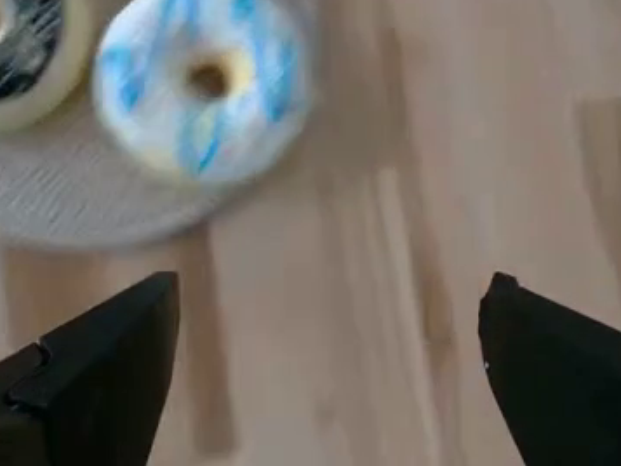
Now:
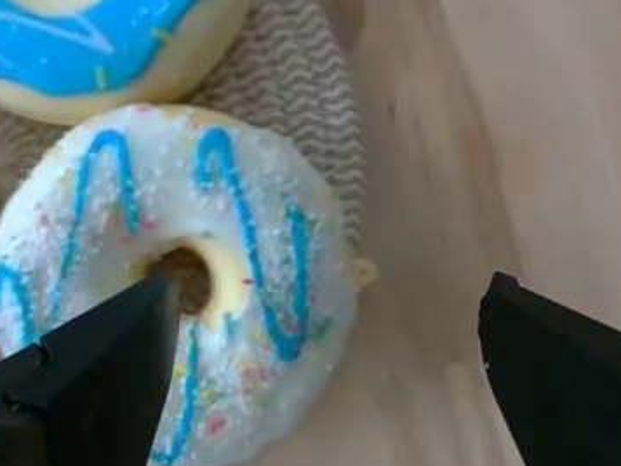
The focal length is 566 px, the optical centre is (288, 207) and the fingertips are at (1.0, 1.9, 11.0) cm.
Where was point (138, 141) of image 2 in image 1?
out of view
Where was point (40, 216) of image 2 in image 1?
[138, 25]
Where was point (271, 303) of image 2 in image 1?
[266, 88]
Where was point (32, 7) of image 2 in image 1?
out of view
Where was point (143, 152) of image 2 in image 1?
out of view
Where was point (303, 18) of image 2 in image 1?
out of view
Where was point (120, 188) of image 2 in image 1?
[187, 15]
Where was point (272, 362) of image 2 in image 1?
[264, 121]
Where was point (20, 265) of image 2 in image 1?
[124, 50]
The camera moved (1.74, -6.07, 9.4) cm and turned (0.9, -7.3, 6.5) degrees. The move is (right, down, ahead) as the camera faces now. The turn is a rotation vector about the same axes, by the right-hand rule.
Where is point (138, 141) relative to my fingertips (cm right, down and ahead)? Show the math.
Same point in image 1: out of view, so can't triangulate
Depth: about 11.8 cm
Right of the camera = (x - centre x) * depth / focal length = (138 - 288) * 11.8 / 566 = -3.1 cm
Down from the camera = (y - centre y) * depth / focal length = (141 - 207) * 11.8 / 566 = -1.4 cm
From the fingertips = (right, down, depth) - fingertips = (-3.1, -1.4, 11.8) - (1.0, 1.9, 11.0) = (-4.1, -3.3, 0.8) cm
Between the fingers? no
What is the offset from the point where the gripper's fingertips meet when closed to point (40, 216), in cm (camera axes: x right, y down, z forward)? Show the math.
Same point in image 1: (138, 25)
Lens distortion: small
Without the rotation = (138, 25) rotated by (-0.9, 7.3, -6.5) degrees = (195, 53)
Disparity in y = 53 - 216 = -163 px
Pixels from centre = 53 - 207 = -154 px
Depth = (focal length * move down - pixels from centre * move ahead) / disparity = (566 * (-6.07) - (-154) * 9.4) / (-163) = (-3435.62 - (-1447.6)) / (-163) = -1988.02 / (-163) = 12.2 cm
Right of the camera = (x - centre x) * depth / focal length = (40 - 288) * 12.2 / 566 = -5.3 cm
Down from the camera = (y - centre y) * depth / focal length = (216 - 207) * 12.2 / 566 = 0.2 cm
From the fingertips = (right, down, depth) - fingertips = (-5.3, 0.2, 12.2) - (1.0, 1.9, 11.0) = (-6.3, -1.7, 1.2) cm
Between the fingers? no
